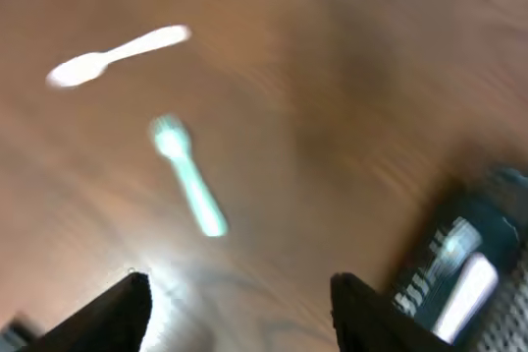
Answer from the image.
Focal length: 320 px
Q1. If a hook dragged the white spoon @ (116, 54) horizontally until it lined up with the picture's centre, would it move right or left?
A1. right

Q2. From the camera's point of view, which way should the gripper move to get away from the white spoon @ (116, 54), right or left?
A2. right

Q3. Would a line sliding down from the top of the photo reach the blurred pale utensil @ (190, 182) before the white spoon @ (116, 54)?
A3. no

